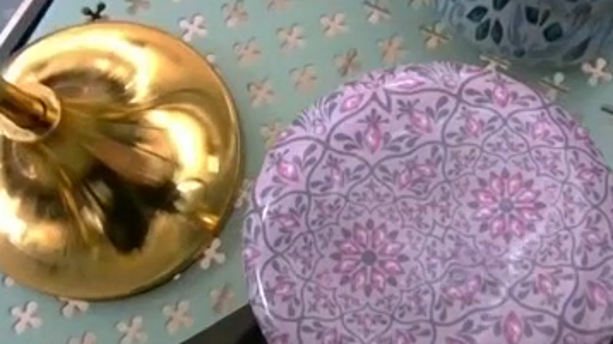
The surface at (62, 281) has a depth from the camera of 131 millimeters.
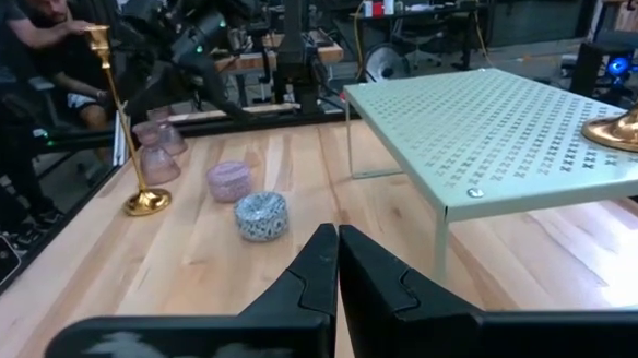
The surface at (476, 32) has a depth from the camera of 4486 millimeters.
